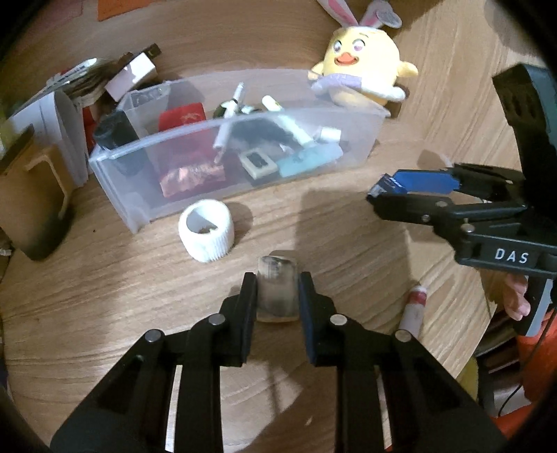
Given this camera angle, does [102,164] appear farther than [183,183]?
No

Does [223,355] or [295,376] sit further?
[295,376]

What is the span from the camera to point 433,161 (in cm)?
27.4

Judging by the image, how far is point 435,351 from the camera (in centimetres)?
10.6

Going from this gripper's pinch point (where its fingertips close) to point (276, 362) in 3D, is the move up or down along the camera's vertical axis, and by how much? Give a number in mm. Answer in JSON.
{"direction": "down", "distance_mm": 46}

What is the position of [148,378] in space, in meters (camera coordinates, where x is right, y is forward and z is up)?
(-0.040, 0.044, -0.047)

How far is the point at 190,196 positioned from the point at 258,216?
0.058 metres

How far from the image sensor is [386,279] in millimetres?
144

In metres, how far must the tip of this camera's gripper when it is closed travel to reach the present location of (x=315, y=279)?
0.029

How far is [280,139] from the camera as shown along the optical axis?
155 millimetres

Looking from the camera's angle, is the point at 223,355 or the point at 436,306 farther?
the point at 436,306

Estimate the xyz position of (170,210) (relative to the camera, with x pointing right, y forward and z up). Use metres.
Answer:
(-0.089, 0.160, 0.012)

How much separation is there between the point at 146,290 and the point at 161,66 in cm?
34.5

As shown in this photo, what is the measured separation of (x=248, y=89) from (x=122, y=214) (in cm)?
22.4

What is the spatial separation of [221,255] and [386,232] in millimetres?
139

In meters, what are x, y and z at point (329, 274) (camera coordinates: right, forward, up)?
(0.037, 0.146, -0.035)

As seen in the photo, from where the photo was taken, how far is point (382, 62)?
24.4 cm

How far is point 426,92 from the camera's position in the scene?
0.877ft

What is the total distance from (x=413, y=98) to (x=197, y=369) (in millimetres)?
481

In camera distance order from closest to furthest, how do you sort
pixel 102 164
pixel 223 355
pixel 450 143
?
1. pixel 223 355
2. pixel 102 164
3. pixel 450 143

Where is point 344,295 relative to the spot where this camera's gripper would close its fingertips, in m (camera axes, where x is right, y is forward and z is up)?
(0.046, 0.005, -0.013)

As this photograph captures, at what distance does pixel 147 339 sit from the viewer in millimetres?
61

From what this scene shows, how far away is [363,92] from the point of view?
0.274 metres

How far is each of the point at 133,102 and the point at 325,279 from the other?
0.931 feet

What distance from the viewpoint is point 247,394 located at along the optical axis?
0.092 metres

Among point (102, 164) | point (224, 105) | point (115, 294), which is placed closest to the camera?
point (102, 164)

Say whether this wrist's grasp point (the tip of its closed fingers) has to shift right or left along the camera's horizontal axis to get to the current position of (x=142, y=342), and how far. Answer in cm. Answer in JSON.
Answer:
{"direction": "left", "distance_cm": 5.1}
